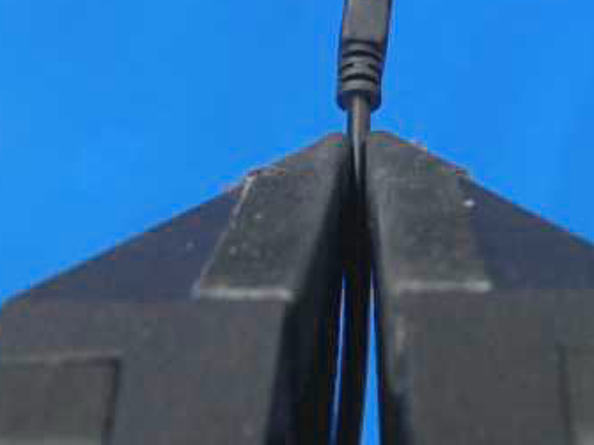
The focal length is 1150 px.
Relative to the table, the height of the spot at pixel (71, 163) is 0.0 inches.
